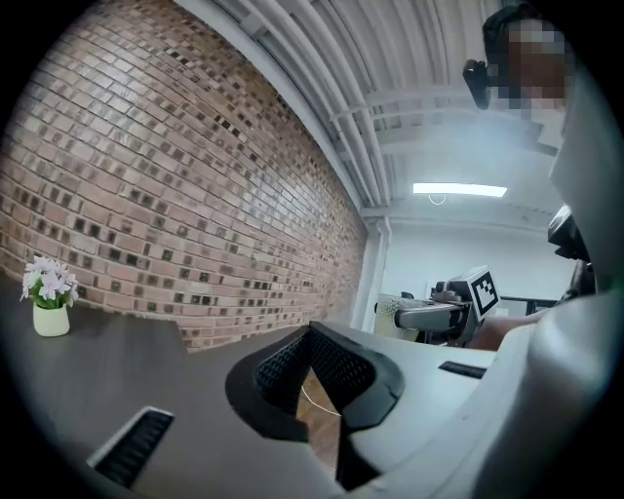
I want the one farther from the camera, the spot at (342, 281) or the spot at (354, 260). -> the spot at (354, 260)
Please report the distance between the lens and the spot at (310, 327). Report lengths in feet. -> about 0.3 feet
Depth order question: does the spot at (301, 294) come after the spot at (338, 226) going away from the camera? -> nope
